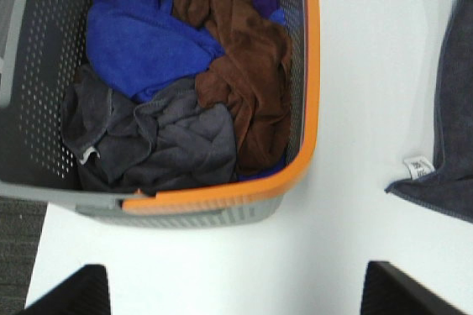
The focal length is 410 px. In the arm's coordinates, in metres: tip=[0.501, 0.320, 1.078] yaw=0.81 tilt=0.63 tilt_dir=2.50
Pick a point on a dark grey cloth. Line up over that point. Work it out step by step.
Dark grey cloth: at (153, 139)
Going straight down, the gripper lands at: (253, 292)
Error right in the image ≈ -0.104 m
Error up in the image ≈ 0.156 m
Image right, in the arm's axes = (cos(yaw), sin(yaw)) = (cos(0.81), sin(0.81)) = (0.689, 0.724)
Image up, in the arm's axes = (-sin(yaw), cos(yaw)) = (-0.724, 0.689)
Move = error right * image right + error up * image up = -0.104 * (0.689, 0.724) + 0.156 * (-0.724, 0.689) = (-0.185, 0.032) m
Goal = tip + move = (0.501, 0.320) + (-0.185, 0.032) = (0.316, 0.352) m
Length of the move = sqrt((-0.185)^2 + 0.032^2) = 0.188 m
Lined up before moving (within 0.02 m)? 0.188 >= 0.02, so no
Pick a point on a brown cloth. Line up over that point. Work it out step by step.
Brown cloth: at (249, 84)
Going straight down, the gripper lands at: (253, 292)
Error right in the image ≈ -0.003 m
Error up in the image ≈ 0.211 m
Image right, in the arm's axes = (cos(yaw), sin(yaw)) = (cos(0.81), sin(0.81)) = (0.689, 0.724)
Image up, in the arm's axes = (-sin(yaw), cos(yaw)) = (-0.724, 0.689)
Move = error right * image right + error up * image up = -0.003 * (0.689, 0.724) + 0.211 * (-0.724, 0.689) = (-0.155, 0.143) m
Goal = tip + move = (0.501, 0.320) + (-0.155, 0.143) = (0.346, 0.463) m
Length of the move = sqrt((-0.155)^2 + 0.143^2) = 0.211 m
Lined up before moving (within 0.02 m)? 0.211 >= 0.02, so no
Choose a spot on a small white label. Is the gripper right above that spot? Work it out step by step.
Small white label: at (418, 166)
Going straight down, the gripper lands at: (253, 292)
Error right in the image ≈ 0.187 m
Error up in the image ≈ 0.139 m
Image right, in the arm's axes = (cos(yaw), sin(yaw)) = (cos(0.81), sin(0.81)) = (0.689, 0.724)
Image up, in the arm's axes = (-sin(yaw), cos(yaw)) = (-0.724, 0.689)
Move = error right * image right + error up * image up = 0.187 * (0.689, 0.724) + 0.139 * (-0.724, 0.689) = (0.028, 0.231) m
Goal = tip + move = (0.501, 0.320) + (0.028, 0.231) = (0.529, 0.551) m
Length of the move = sqrt(0.028^2 + 0.231^2) = 0.233 m
Lined up (within 0.02 m)? 0.233 >= 0.02, so no
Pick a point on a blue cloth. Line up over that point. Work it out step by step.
Blue cloth: at (148, 46)
Going straight down, the gripper lands at: (253, 292)
Error right in the image ≈ -0.118 m
Error up in the image ≈ 0.270 m
Image right, in the arm's axes = (cos(yaw), sin(yaw)) = (cos(0.81), sin(0.81)) = (0.689, 0.724)
Image up, in the arm's axes = (-sin(yaw), cos(yaw)) = (-0.724, 0.689)
Move = error right * image right + error up * image up = -0.118 * (0.689, 0.724) + 0.270 * (-0.724, 0.689) = (-0.277, 0.101) m
Goal = tip + move = (0.501, 0.320) + (-0.277, 0.101) = (0.224, 0.421) m
Length of the move = sqrt((-0.277)^2 + 0.101^2) = 0.295 m
Lined up before moving (within 0.02 m)? 0.295 >= 0.02, so no
